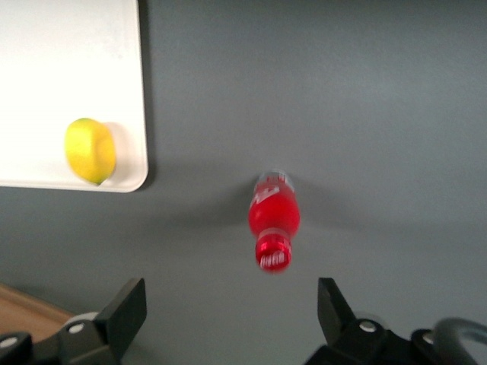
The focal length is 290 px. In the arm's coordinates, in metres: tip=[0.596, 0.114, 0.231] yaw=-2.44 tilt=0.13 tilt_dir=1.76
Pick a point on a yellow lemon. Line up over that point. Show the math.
Yellow lemon: pixel (88, 140)
Where the gripper would land: (251, 181)
Error right in the image ≈ -0.181 m
Error up in the image ≈ 0.061 m
Image right, in the arm's axes = (cos(yaw), sin(yaw)) = (cos(-2.44), sin(-2.44)) = (-0.764, -0.645)
Image up, in the arm's axes = (-sin(yaw), cos(yaw)) = (0.645, -0.764)
Move = error right · image right + error up · image up = -0.181 · (-0.764, -0.645) + 0.061 · (0.645, -0.764) = (0.178, 0.070) m
Target = tip + move = (0.596, 0.114) + (0.178, 0.070) = (0.774, 0.184) m
Distance to move = √(0.178² + 0.070²) = 0.191 m
Lined up before moving (within 0.02 m)? 0.191 ≥ 0.02, so no
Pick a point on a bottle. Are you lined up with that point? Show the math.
Bottle: pixel (275, 209)
Where the gripper would land: (251, 181)
Error right in the image ≈ 0.027 m
Error up in the image ≈ 0.004 m
Image right, in the arm's axes = (cos(yaw), sin(yaw)) = (cos(-2.44), sin(-2.44)) = (-0.764, -0.645)
Image up, in the arm's axes = (-sin(yaw), cos(yaw)) = (0.645, -0.764)
Move = error right · image right + error up · image up = 0.027 · (-0.764, -0.645) + 0.004 · (0.645, -0.764) = (-0.018, -0.020) m
Target = tip + move = (0.596, 0.114) + (-0.018, -0.020) = (0.578, 0.094) m
Distance to move = √((-0.018)² + (-0.020)²) = 0.027 m
Lined up (within 0.02 m)? 0.027 ≥ 0.02, so no
